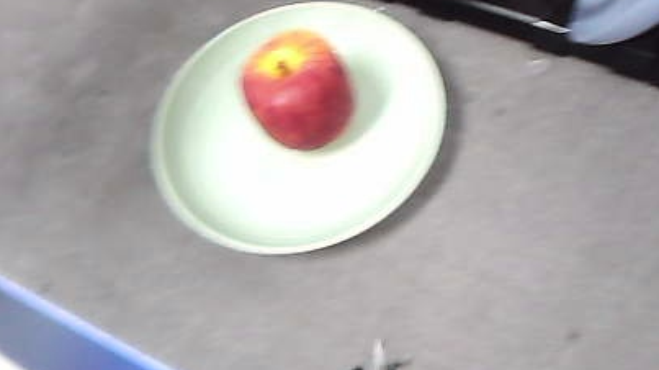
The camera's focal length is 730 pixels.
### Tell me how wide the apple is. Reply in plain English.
The physical width of the apple comes out to 6.6 cm.

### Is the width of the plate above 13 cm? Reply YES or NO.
YES

